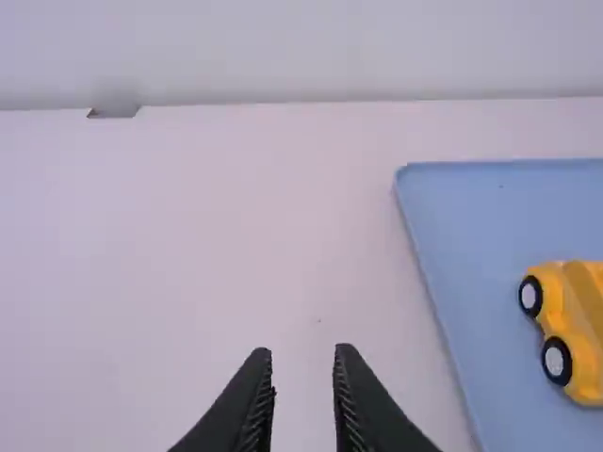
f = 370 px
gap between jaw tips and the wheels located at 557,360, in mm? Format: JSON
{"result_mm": 208}
